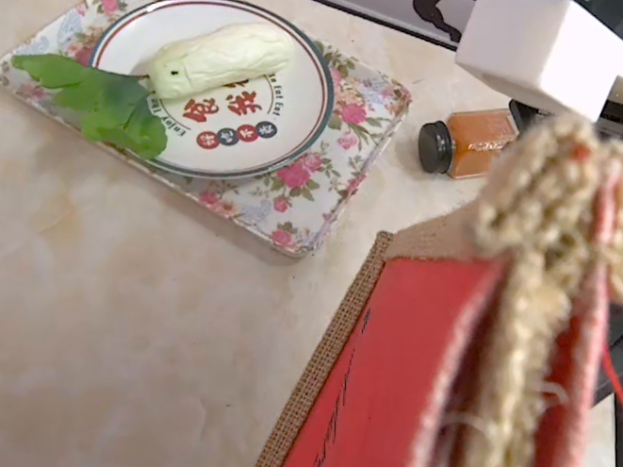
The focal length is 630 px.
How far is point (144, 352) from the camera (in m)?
0.420
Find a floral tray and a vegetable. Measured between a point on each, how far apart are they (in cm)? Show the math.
Floral tray: at (287, 203), depth: about 51.0 cm
Vegetable: at (106, 101), depth: about 47.5 cm
Gap in the image plane: about 14.9 cm
Depth gap = 51.0 - 47.5 = 3.5 cm
Total distance = sqrt(gap in the image plane^2 + depth gap^2) = sqrt(14.9^2 + 3.5^2) = 15.3 cm
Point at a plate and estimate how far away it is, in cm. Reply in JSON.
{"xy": [237, 132], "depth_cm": 53.2}
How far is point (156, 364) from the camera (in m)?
0.418
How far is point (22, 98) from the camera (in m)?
0.505
